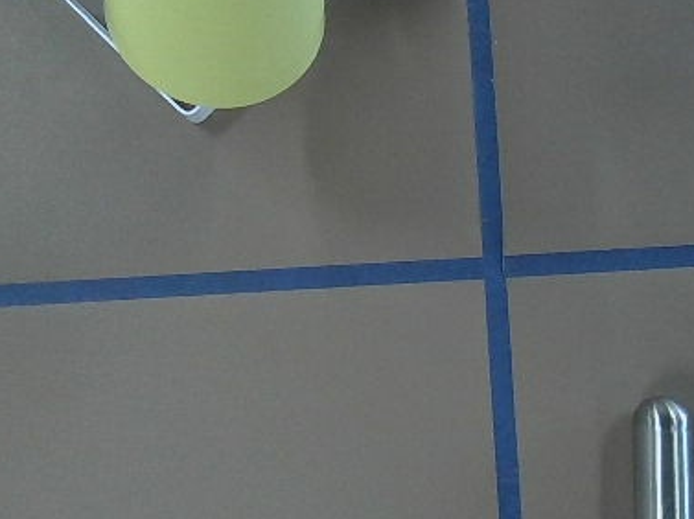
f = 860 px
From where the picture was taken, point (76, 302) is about 39 cm away.
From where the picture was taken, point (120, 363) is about 38 cm away.
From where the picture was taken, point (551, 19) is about 38 cm away.
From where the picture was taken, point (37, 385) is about 39 cm away.
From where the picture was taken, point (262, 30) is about 27 cm away.
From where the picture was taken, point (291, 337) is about 38 cm away.
